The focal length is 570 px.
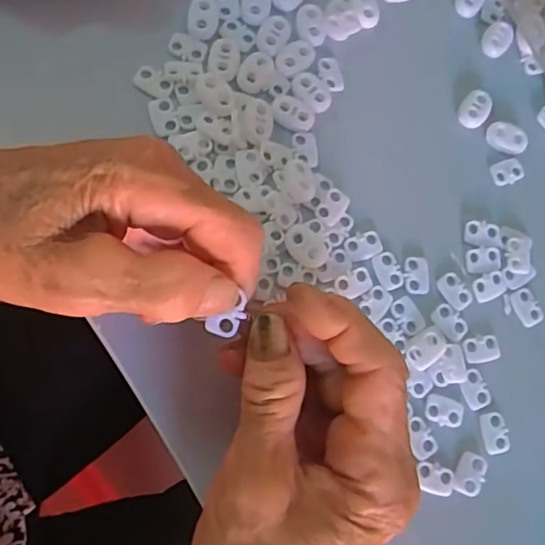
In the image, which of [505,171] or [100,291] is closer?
[100,291]

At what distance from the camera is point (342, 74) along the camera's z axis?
0.295 meters

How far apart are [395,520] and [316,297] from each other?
0.254 ft

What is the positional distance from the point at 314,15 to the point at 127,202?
0.172 metres

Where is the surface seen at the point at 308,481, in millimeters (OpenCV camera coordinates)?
(12, 70, 193)

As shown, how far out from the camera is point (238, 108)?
274 millimetres

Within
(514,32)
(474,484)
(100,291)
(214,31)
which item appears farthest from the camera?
(514,32)

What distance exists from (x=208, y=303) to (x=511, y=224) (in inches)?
7.04

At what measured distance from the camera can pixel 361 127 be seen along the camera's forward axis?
11.39 inches

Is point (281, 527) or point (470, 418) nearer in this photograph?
point (281, 527)

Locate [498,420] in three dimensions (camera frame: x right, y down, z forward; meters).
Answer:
(0.105, 0.069, 0.267)

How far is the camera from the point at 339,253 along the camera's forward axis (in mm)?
271

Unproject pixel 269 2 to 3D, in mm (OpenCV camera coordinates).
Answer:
(-1, -137, 291)

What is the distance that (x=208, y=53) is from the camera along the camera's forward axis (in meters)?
0.280

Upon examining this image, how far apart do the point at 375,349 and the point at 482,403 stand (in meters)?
0.108

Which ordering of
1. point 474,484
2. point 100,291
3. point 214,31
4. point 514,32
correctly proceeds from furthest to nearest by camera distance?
point 514,32, point 214,31, point 474,484, point 100,291

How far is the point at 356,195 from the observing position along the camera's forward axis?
282 millimetres

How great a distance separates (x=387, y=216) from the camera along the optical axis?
0.283 metres

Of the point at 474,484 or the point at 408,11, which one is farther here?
the point at 408,11

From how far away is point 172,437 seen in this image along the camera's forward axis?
247mm

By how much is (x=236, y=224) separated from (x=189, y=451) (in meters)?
0.112

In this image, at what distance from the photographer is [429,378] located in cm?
26.7

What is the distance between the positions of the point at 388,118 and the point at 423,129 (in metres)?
0.020
